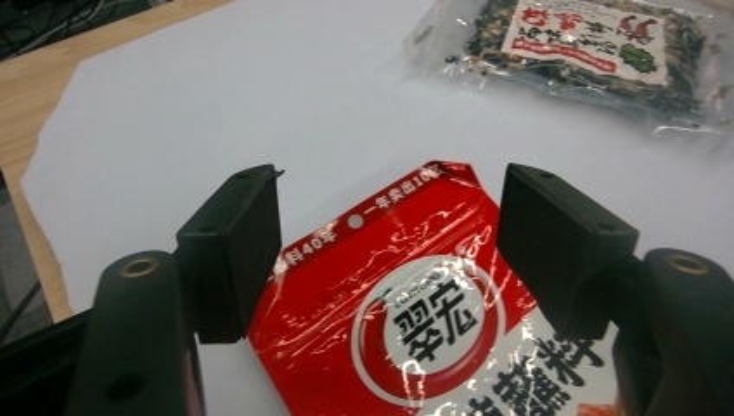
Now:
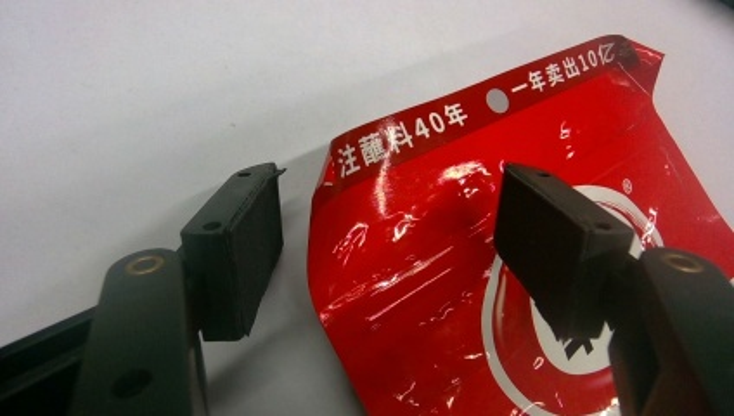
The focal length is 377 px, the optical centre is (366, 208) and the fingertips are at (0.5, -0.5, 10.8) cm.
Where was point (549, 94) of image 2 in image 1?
[392, 208]
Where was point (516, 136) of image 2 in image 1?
[370, 239]
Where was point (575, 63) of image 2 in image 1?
[411, 183]
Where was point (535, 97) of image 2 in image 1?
[382, 213]
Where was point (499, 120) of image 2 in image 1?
[357, 232]
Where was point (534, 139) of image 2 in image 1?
[380, 240]
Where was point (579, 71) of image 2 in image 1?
[414, 187]
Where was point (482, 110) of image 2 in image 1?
[345, 229]
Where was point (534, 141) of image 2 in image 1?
[380, 241]
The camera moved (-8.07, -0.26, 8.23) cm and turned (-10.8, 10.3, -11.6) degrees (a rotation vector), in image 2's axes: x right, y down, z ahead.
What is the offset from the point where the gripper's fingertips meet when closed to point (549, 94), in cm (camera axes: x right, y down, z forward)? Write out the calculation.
Match in image 1: (392, 208)
Lens distortion: small
Without the rotation = (392, 208) rotated by (10.8, -10.3, 11.6) degrees = (331, 135)
Parallax in x = 331 - 549 = -218 px
Pixels from centre = 331 - 366 = -35 px
Depth = (focal length × move right - pixels from centre × move ahead) / parallax = (377 × (-8.07) - (-35) × 8.23) / (-218) = (-3042.39 - (-288.05)) / (-218) = -2754.34 / (-218) = 12.6 cm
Right of the camera = (x - centre x) × depth / focal length = (549 - 366) × 12.6 / 377 = 6.1 cm
Down from the camera = (y - centre y) × depth / focal length = (94 - 208) × 12.6 / 377 = -3.8 cm
From the fingertips = (right, down, depth) - fingertips = (6.1, -3.8, 12.6) - (0.5, -0.5, 10.8) = (5.6, -3.3, 1.8) cm
Would closing now pinch that exact spot? no
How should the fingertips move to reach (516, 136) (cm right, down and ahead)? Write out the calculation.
Match in image 1: (370, 239)
Lens distortion: small
Without the rotation = (370, 239) rotated by (10.8, -10.3, 11.6) degrees = (303, 161)
Parallax in x = 303 - 516 = -213 px
Pixels from centre = 303 - 366 = -63 px
Depth = (focal length × move right - pixels from centre × move ahead) / parallax = (377 × (-8.07) - (-63) × 8.23) / (-213) = (-3042.39 - (-518.49)) / (-213) = -2523.9 / (-213) = 11.8 cm
Right of the camera = (x - centre x) × depth / focal length = (516 - 366) × 11.8 / 377 = 4.7 cm
Down from the camera = (y - centre y) × depth / focal length = (136 - 208) × 11.8 / 377 = -2.3 cm
From the fingertips = (right, down, depth) - fingertips = (4.7, -2.3, 11.8) - (0.5, -0.5, 10.8) = (4.2, -1.8, 1.0) cm
Would closing now pinch that exact spot? no
